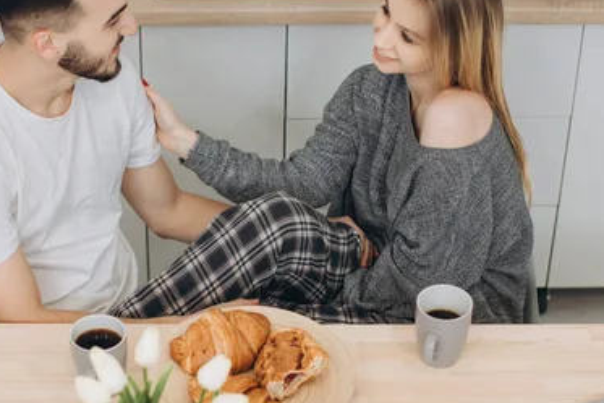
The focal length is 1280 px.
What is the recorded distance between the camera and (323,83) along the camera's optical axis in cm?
270

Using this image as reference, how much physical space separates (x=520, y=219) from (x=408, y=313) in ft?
0.79

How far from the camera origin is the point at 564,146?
111 inches

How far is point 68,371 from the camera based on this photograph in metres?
1.67

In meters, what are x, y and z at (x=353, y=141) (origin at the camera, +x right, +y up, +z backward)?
(0.09, 0.11, -2.30)

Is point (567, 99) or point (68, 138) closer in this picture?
point (68, 138)

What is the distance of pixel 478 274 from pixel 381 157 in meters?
0.29

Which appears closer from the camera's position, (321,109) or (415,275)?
(415,275)

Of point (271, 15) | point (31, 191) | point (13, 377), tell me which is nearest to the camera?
point (13, 377)

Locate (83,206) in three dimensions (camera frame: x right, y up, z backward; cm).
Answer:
(-37, -1, -218)

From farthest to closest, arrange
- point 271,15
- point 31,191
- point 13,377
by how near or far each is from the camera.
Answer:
1. point 271,15
2. point 31,191
3. point 13,377

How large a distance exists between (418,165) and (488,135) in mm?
121

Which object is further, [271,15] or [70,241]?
[271,15]

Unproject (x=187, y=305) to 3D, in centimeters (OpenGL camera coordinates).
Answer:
(-19, -17, -213)

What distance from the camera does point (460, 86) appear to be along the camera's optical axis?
210cm

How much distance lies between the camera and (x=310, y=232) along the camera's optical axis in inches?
86.1

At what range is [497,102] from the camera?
6.91 feet

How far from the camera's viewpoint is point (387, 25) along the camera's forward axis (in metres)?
2.12

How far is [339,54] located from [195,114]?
0.34 m

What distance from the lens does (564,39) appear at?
2.65m

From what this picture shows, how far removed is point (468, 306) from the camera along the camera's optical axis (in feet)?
5.56

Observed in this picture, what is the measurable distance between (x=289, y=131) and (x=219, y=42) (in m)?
0.27

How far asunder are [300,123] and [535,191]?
556mm
